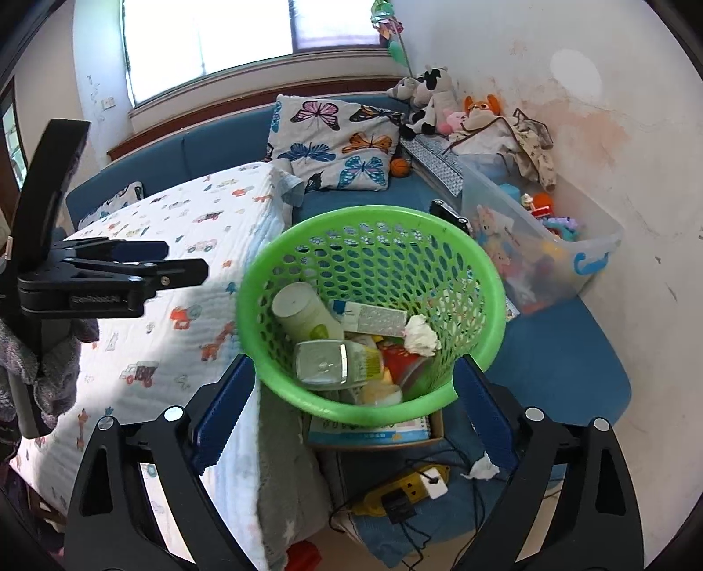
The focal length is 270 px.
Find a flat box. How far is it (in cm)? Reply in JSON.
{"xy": [373, 320], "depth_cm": 38.1}
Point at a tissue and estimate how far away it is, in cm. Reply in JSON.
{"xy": [480, 467], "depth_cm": 33.9}
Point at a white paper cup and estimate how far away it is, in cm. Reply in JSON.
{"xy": [303, 310], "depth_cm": 28.6}
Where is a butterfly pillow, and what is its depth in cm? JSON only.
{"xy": [333, 144], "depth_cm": 105.1}
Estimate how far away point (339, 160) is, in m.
1.045
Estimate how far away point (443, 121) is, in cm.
94.1
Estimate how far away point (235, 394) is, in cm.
8.9
